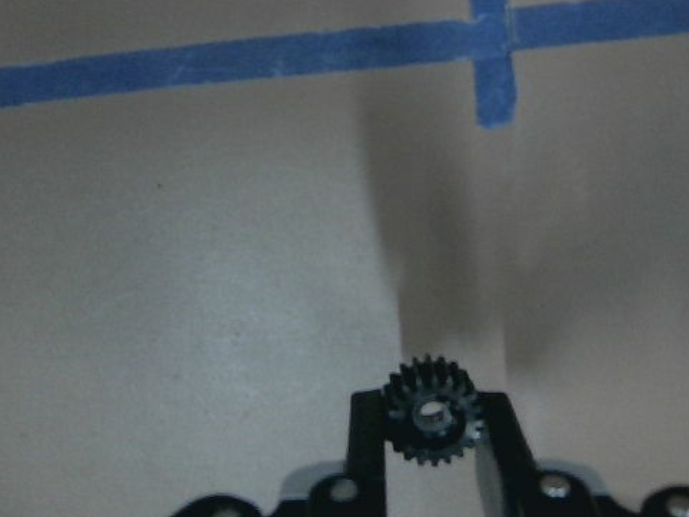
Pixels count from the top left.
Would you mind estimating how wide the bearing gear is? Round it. Approximately 2 cm.
